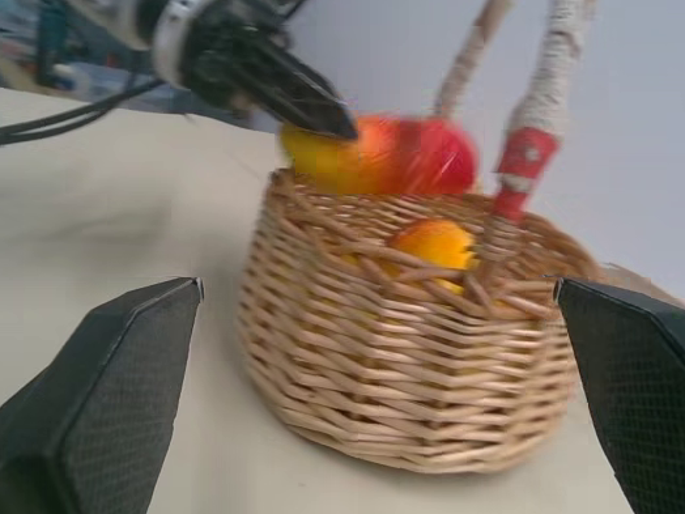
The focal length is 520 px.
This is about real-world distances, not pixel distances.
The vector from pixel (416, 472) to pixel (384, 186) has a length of 141 mm.
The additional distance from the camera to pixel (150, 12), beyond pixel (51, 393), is 194 mm.
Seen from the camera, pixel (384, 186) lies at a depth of 271 mm.
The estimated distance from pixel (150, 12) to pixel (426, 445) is 242 mm.
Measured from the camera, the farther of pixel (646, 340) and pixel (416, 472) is pixel (416, 472).
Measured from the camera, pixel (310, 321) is 215 mm away.
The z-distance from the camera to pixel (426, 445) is 217 mm.
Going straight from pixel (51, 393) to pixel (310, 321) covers 156 mm.
